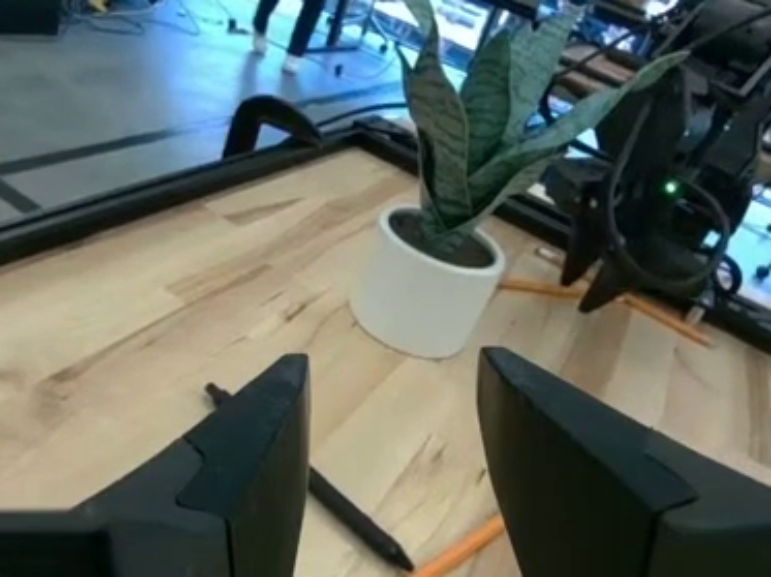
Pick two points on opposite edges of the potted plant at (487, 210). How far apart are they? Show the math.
Real size ≈ 22.9 cm
Edges: (448, 353), (540, 25)
Apparent size = √((540 - 448)² + (353 - 25)²) = 341 px
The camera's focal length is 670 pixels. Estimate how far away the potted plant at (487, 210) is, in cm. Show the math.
Distance from the camera = focal length × real size / apparent size = 670 × 22.9 / 341 = 45.0 cm
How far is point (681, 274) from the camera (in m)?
0.521
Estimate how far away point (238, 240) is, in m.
0.543
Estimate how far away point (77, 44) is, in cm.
356.0
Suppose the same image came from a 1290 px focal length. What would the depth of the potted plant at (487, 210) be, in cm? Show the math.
Distance from the camera = focal length × real size / apparent size = 1290 × 22.9 / 341 = 86.6 cm
